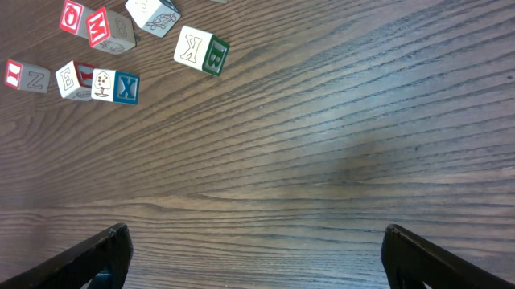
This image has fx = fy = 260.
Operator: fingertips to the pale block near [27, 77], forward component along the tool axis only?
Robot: Around 237 mm.
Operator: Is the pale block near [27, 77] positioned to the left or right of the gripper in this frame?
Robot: Left.
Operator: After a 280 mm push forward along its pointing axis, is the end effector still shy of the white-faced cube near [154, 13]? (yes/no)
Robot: No.
